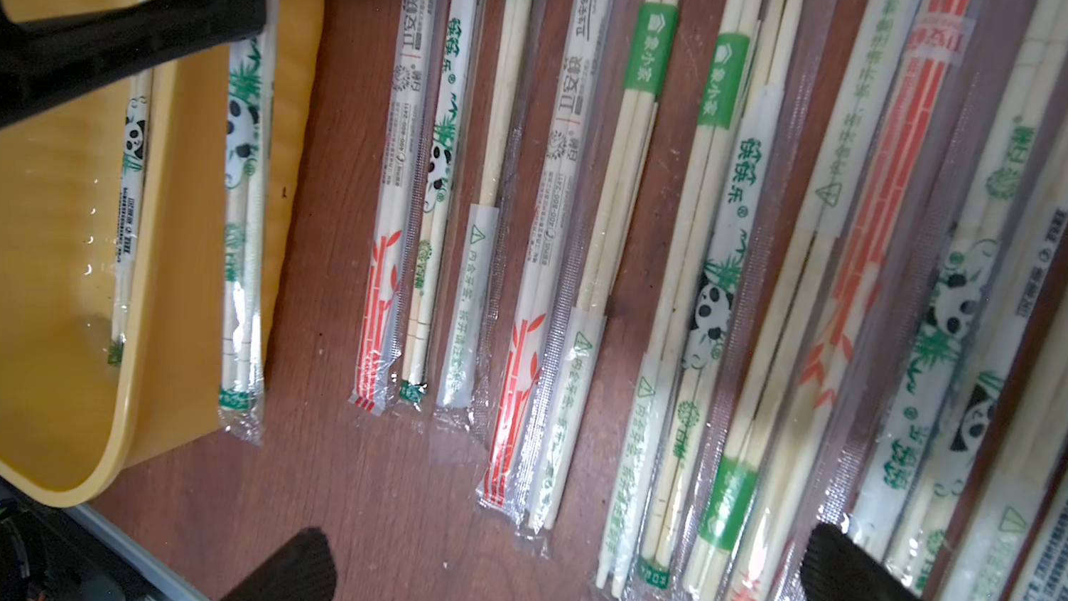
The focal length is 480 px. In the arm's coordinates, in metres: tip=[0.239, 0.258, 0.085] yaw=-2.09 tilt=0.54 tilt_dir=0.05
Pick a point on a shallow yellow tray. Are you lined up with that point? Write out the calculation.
Shallow yellow tray: pixel (23, 309)
Spot straight below the gripper: (641, 445)
Error right in the image ≈ -0.316 m
Error up in the image ≈ 0.035 m
Image right, in the arm's axes = (cos(yaw), sin(yaw)) = (cos(-2.09), sin(-2.09)) = (-0.496, -0.868)
Image up, in the arm's axes = (-sin(yaw), cos(yaw)) = (0.868, -0.496)
Move = error right × image right + error up × image up = -0.316 × (-0.496, -0.868) + 0.035 × (0.868, -0.496) = (0.187, 0.257) m
New position = tip + move = (0.239, 0.258) + (0.187, 0.257) = (0.426, 0.515) m
Length of the move = √(0.187² + 0.257²) = 0.318 m
Lined up (within 0.02 m)? 0.318 ≥ 0.02, so no
